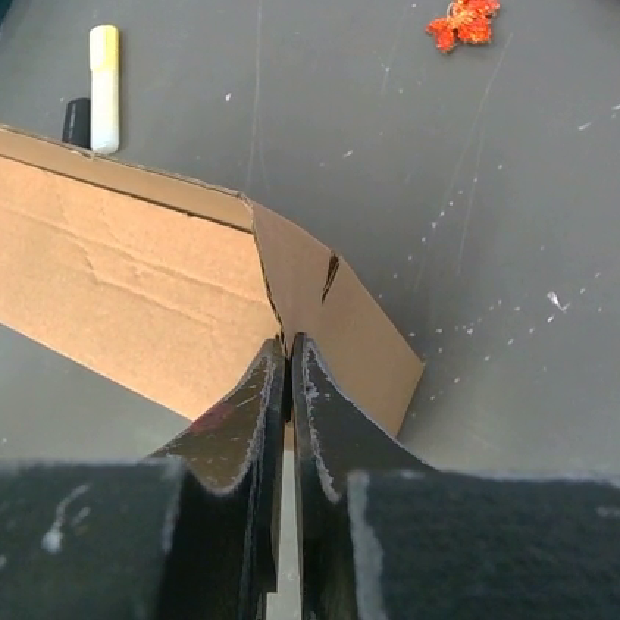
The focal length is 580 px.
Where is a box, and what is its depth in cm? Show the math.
Pixel: (156, 278)
Endpoints: (68, 355), (157, 172)
Apparent span = sqrt((157 - 68)**2 + (355 - 172)**2) = 203 px
Actual span ~ 6.8 cm
Depth = focal length * actual span / apparent span = 580 * 6.8 / 203 = 19.4 cm
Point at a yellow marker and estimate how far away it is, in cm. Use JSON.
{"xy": [105, 38], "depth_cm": 47.6}
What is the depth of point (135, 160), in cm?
45.2
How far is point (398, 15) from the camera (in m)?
0.400
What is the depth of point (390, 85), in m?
0.389
